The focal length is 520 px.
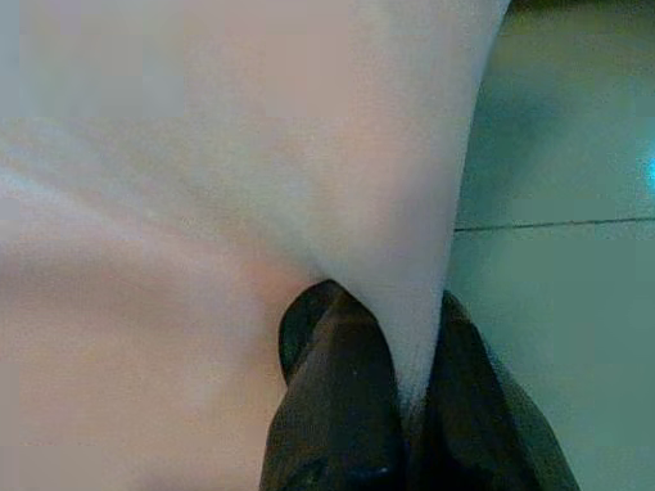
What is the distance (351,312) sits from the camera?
0.07 m

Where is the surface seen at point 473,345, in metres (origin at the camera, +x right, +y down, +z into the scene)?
(0.019, 0.013, 0.066)

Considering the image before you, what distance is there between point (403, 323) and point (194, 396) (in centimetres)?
5.3

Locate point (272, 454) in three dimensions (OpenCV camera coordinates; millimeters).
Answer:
(-7, 26, 65)

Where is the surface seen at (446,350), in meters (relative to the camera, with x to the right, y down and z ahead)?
(0.015, 0.013, 0.065)

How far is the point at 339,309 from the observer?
0.07m

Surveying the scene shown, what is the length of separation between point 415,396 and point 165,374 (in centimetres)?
5.9

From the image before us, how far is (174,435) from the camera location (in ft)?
0.34

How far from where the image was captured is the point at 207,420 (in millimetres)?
102

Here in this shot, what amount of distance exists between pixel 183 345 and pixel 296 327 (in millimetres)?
39

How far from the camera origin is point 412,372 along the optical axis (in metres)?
0.07

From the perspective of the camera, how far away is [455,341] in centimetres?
6.6

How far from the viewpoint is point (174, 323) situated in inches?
4.16

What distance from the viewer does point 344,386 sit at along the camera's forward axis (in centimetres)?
6.2

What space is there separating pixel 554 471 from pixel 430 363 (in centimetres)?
1.9

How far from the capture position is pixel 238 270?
0.334 ft
